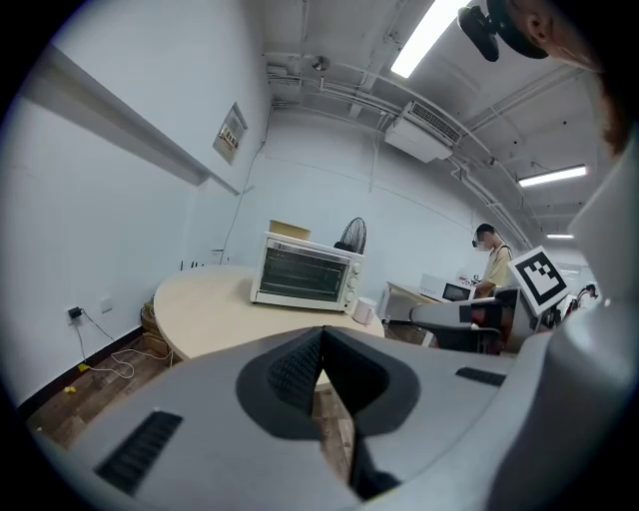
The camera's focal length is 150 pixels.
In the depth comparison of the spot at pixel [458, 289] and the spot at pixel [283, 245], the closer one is the spot at pixel [283, 245].
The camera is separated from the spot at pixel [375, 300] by 217 centimeters.
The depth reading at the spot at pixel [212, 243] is 149 centimeters.
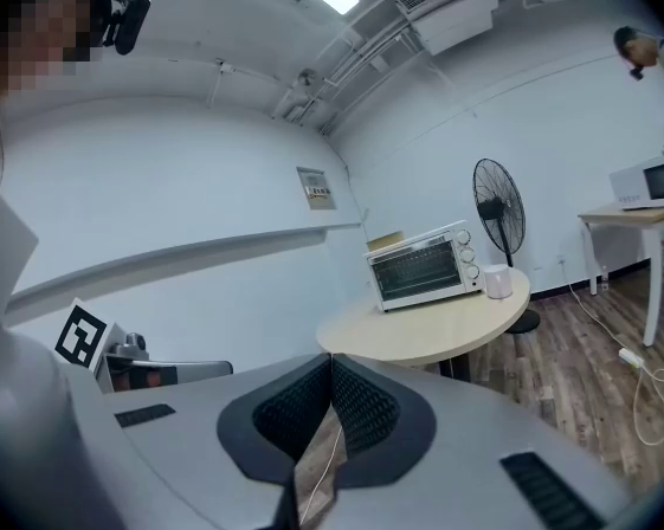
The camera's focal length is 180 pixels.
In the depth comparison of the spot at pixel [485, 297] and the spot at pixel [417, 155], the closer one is the spot at pixel [485, 297].
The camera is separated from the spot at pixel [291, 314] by 147 centimeters.
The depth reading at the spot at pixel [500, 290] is 41 centimeters.
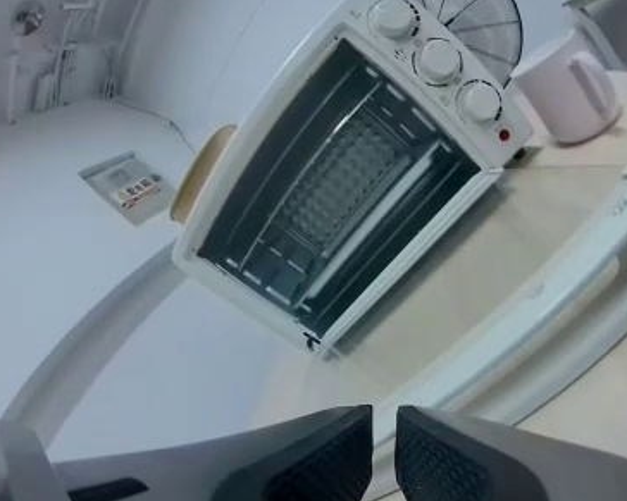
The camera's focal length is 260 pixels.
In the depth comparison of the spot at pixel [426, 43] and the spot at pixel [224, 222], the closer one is the spot at pixel [426, 43].
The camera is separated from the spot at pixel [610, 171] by 11 centimeters.
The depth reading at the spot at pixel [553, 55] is 13 centimeters.
